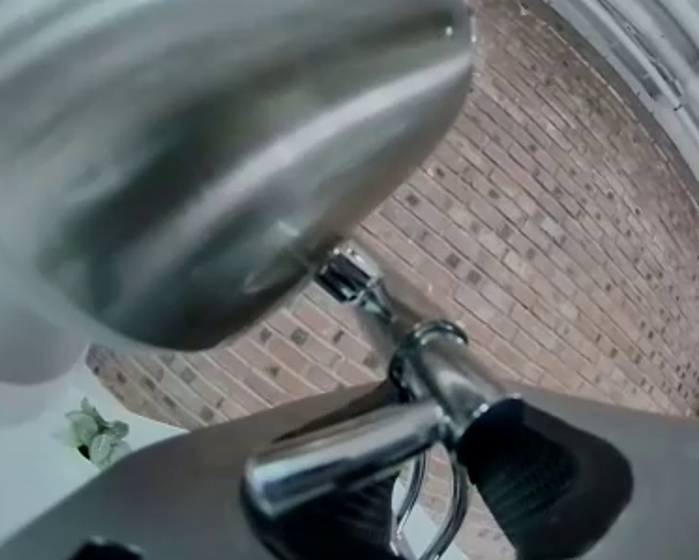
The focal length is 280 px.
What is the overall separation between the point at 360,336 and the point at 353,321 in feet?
0.15

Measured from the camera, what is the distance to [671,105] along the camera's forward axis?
570 mm

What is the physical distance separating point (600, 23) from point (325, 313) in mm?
1639

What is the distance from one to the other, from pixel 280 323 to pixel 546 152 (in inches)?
38.59

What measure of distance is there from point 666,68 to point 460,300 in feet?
4.38

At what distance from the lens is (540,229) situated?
2.413ft

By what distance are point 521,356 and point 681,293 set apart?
953mm

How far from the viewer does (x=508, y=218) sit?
736 mm

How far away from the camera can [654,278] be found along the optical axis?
2.400ft

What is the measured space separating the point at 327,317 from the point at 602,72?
149.1 centimetres

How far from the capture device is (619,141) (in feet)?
2.33

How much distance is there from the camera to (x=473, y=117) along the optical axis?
723mm

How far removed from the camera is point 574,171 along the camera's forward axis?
722 mm

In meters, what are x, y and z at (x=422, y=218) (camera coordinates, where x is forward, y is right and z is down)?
(0.742, 0.197, -0.169)

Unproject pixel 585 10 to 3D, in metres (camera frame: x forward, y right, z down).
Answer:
(0.604, 0.956, -1.182)

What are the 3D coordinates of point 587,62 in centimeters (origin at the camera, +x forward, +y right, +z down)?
(69.5, 95.7, -91.9)

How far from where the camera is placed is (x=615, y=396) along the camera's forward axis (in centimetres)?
75.9

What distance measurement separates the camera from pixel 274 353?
770 mm
